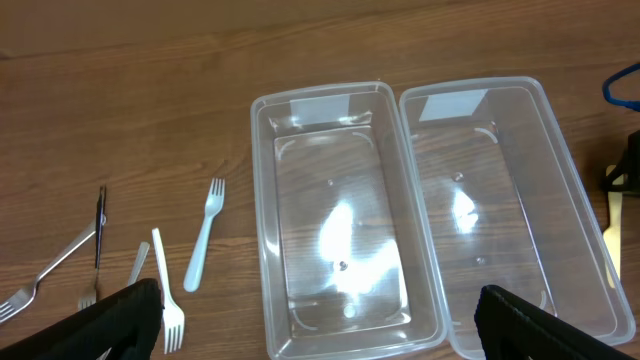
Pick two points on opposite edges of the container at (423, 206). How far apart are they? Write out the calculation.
Actual size ≈ 37.6 cm
Edges: (257, 230), (590, 209)
Size in the image = √((590 - 257)² + (230 - 209)²) = 334 px
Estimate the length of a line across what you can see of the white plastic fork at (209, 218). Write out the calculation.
Actual size ≈ 16.3 cm
Edges: (188, 291), (221, 179)
Size in the image = √((221 - 188)² + (291 - 179)²) = 117 px
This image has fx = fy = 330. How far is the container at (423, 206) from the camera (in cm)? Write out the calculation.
Distance from the camera = focal length × actual size / size in the image = 330 × 37.6 / 334 = 37.1 cm
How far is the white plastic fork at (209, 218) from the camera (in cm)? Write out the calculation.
Distance from the camera = focal length × actual size / size in the image = 330 × 16.3 / 117 = 46.0 cm
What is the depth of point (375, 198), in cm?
47.4
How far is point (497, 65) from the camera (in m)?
0.54
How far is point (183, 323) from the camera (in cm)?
42.5
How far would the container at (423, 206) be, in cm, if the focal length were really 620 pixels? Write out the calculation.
Distance from the camera = focal length × actual size / size in the image = 620 × 37.6 / 334 = 69.8 cm
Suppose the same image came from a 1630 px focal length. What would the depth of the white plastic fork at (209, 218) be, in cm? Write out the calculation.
Distance from the camera = focal length × actual size / size in the image = 1630 × 16.3 / 117 = 227.1 cm
